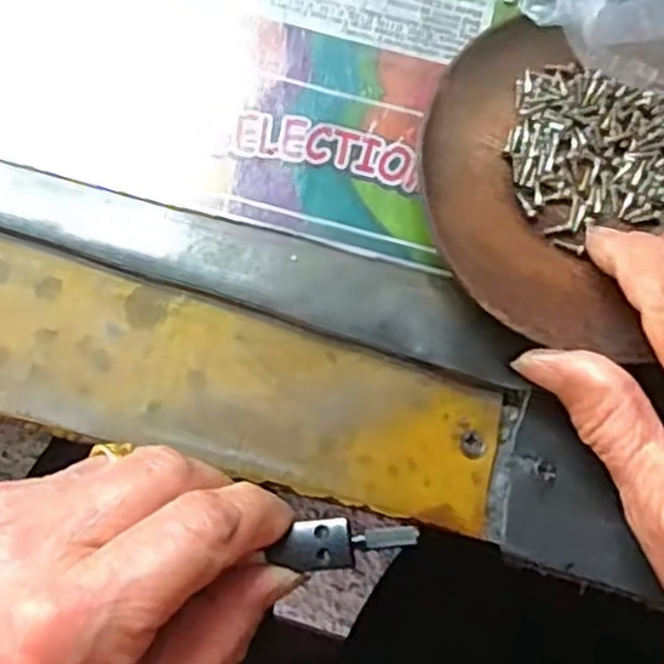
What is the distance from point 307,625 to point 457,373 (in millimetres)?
273

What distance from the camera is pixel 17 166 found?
236mm

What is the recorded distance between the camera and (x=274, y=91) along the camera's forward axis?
255 millimetres

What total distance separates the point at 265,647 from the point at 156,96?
33.9 centimetres

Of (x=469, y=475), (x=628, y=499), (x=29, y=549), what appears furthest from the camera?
(x=469, y=475)

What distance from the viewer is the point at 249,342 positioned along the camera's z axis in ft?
0.790

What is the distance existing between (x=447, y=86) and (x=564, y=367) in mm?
94

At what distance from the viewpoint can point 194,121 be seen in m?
0.247

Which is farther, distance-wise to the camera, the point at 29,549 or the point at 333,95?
the point at 333,95

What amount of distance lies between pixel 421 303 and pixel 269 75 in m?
0.093

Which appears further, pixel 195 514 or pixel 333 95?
pixel 333 95

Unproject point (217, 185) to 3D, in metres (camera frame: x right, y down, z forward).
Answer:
(-0.038, -0.048, 0.244)

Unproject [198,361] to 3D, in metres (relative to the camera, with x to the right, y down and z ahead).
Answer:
(-0.043, 0.009, 0.237)

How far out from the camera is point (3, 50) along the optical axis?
240 mm

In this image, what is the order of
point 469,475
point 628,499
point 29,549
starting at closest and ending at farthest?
point 29,549 → point 628,499 → point 469,475

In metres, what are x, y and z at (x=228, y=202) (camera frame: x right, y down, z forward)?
(-0.034, -0.042, 0.244)

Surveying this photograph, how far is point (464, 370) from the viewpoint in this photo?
0.809 ft

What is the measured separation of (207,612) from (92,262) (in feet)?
0.367

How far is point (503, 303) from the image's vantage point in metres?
0.238

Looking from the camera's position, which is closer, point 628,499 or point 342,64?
point 628,499

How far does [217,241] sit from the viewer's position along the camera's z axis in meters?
0.240

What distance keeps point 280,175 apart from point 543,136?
0.086 m

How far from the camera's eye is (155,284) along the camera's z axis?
0.783 feet
